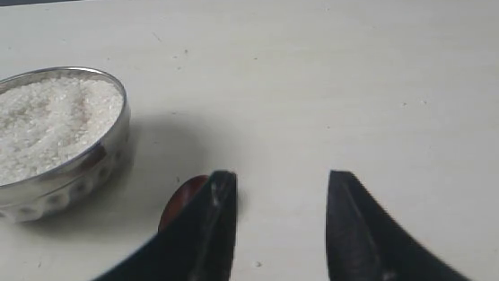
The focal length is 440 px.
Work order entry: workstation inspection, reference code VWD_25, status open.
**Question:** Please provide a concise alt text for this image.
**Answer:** Two dark gripper fingers extend over a pale surface that holds a metal bowl of white grains and a dark reddish object.

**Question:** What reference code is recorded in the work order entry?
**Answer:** The recorded reference code is VWD_25.

**Question:** How far does the arm still need to advance before the fingertips are even with the bowl near (62,141), in metres?
**Answer:** Approximately 0.187 m.

**Question:** In the left-right direction, how far is the bowl near (62,141) from the fingers, in metres?
**Answer:** 0.158 m to the left.

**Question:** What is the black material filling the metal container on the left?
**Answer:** The material filling the metal container is white rather than black.

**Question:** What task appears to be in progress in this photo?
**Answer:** The gripper appears to be reaching toward a dark reddish-brown object on the pale surface.

